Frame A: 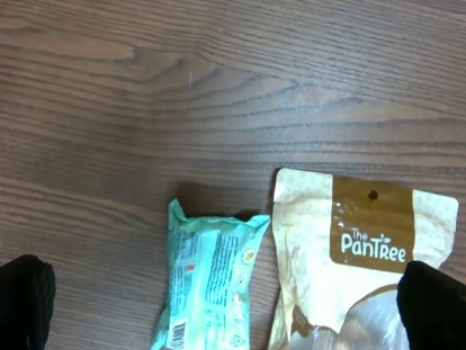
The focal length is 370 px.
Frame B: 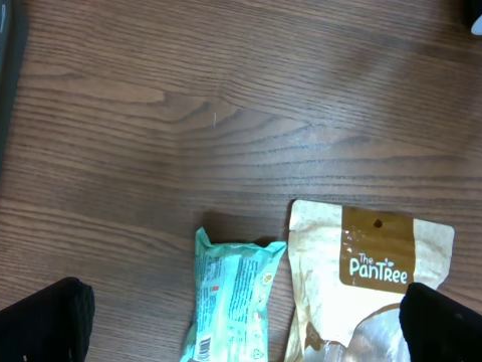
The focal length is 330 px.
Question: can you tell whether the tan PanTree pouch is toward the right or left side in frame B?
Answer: right

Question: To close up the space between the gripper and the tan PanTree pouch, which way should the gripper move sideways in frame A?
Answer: right

